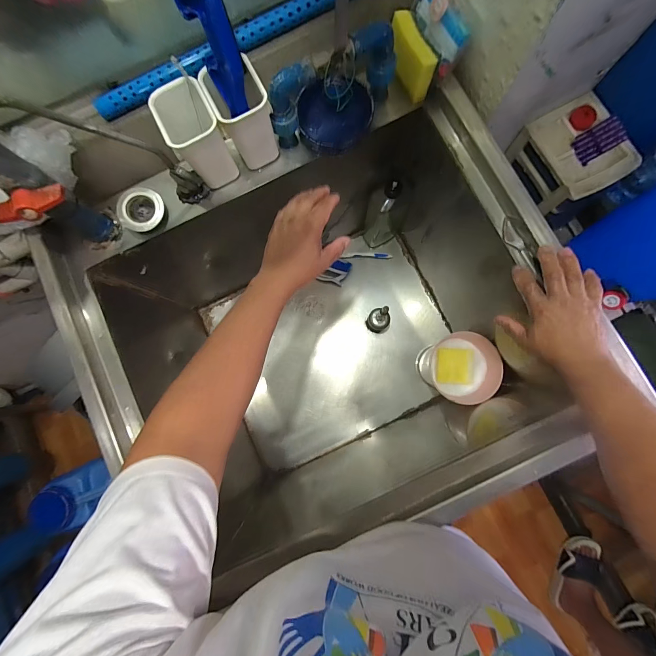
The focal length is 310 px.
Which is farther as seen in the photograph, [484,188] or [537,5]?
[484,188]

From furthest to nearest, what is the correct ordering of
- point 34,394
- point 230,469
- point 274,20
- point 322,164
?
point 34,394 > point 322,164 > point 230,469 > point 274,20

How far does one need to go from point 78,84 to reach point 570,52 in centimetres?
70.0

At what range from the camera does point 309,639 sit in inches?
8.81

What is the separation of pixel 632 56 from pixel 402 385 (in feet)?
2.47

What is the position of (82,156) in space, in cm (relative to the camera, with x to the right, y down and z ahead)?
(-37.3, -26.0, 46.5)

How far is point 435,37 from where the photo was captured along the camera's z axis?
1.512 ft

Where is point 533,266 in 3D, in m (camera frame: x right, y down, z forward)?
(0.306, -0.092, 0.456)

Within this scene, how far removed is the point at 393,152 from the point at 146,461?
640 millimetres

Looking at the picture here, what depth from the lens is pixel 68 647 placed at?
0.16 meters

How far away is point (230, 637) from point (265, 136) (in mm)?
558

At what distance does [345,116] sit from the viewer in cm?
51.5

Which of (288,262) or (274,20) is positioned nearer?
(288,262)

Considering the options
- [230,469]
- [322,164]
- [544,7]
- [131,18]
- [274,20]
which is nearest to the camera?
[544,7]

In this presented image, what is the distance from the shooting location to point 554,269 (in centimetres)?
41.5

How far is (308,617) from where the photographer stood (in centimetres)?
24.0

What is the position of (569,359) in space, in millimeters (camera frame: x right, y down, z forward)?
(305, 40, 388)

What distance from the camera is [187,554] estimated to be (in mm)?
231

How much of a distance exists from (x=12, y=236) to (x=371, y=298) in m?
0.81

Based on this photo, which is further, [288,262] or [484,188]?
[484,188]

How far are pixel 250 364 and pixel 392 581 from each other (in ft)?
0.89

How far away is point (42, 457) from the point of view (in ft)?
4.18

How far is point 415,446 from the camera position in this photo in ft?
2.76
